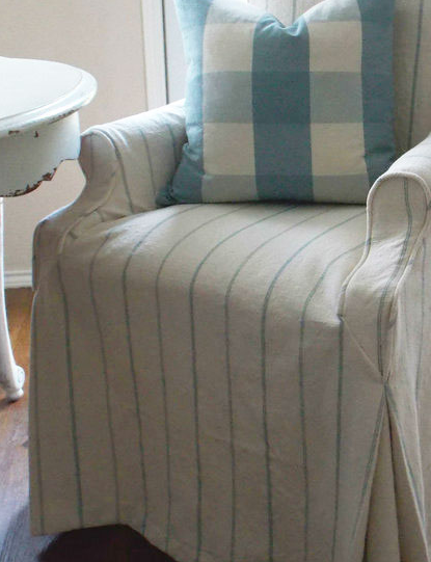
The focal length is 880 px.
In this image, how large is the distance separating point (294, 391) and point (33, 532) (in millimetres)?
530

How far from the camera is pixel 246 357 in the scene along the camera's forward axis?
1.11 m

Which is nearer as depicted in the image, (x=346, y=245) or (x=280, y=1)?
(x=346, y=245)

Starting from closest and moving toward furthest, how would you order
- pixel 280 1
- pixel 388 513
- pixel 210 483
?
1. pixel 388 513
2. pixel 210 483
3. pixel 280 1

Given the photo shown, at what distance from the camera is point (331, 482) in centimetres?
109

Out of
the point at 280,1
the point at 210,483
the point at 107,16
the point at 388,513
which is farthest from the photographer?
the point at 107,16

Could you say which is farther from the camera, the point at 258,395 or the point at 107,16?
the point at 107,16

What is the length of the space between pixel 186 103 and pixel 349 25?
0.31m

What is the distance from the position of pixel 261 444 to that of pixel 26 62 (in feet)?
2.32

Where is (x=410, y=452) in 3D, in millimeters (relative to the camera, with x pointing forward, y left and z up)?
(1050, -232, -203)

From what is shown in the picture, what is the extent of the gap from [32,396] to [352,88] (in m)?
0.67

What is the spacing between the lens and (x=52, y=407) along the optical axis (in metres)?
1.33

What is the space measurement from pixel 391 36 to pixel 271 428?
2.10ft

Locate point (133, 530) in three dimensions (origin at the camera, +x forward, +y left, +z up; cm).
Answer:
(143, 13, -39)

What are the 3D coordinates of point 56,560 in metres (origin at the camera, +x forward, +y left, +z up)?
(1.38, 0.24, -0.42)

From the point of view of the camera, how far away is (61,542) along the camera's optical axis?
142 centimetres

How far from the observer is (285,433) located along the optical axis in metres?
1.12

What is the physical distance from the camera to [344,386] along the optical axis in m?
1.03

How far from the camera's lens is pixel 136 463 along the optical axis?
1.32 metres

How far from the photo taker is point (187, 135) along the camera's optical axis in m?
1.46

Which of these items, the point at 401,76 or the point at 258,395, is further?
the point at 401,76

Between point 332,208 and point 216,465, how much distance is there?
0.42 metres

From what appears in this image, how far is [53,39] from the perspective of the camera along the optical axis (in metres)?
2.15
